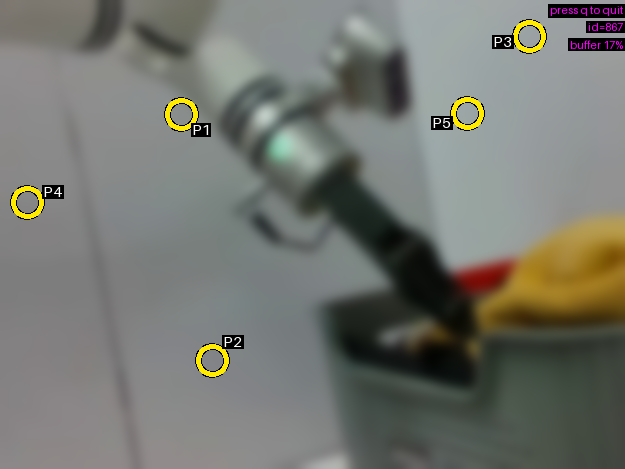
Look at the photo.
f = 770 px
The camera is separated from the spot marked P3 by 0.74 meters.
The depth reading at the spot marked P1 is 0.82 meters.
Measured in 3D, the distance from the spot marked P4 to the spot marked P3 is 0.51 meters.
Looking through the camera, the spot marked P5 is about 0.84 meters away.
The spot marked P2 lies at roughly 0.81 meters from the camera.
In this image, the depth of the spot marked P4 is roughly 0.76 meters.
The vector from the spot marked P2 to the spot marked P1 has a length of 0.26 meters.
